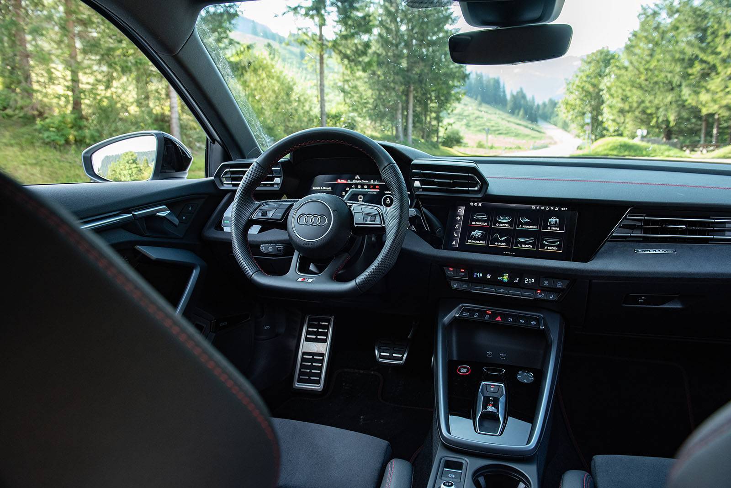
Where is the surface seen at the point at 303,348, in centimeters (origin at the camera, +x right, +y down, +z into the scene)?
(-37, 62, 307)

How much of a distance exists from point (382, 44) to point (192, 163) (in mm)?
1282

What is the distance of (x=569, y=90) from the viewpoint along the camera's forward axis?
257 centimetres

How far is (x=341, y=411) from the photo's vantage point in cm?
285

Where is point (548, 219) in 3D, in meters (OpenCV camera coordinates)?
(0.81, -0.11, 2.29)

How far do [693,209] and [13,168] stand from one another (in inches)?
141

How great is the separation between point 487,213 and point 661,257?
742 mm

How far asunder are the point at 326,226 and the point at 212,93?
108 centimetres

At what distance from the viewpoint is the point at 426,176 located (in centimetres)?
239

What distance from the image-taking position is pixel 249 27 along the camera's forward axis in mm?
2914

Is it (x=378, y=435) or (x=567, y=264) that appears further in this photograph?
(x=378, y=435)

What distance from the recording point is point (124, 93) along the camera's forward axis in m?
3.54

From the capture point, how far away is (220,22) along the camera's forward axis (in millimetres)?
2666

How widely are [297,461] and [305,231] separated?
0.84m

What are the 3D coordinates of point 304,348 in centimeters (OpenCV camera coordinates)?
(-36, 62, 307)

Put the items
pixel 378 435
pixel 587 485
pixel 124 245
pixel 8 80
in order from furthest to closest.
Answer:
pixel 8 80 → pixel 378 435 → pixel 124 245 → pixel 587 485

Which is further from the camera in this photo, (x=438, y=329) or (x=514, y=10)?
(x=438, y=329)

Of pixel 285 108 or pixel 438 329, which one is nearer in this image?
pixel 438 329

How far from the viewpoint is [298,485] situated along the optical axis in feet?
5.37

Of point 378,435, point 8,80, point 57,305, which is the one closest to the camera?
point 57,305

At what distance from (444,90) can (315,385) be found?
177 cm

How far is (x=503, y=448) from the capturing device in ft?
6.50

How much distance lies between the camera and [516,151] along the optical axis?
2734 mm
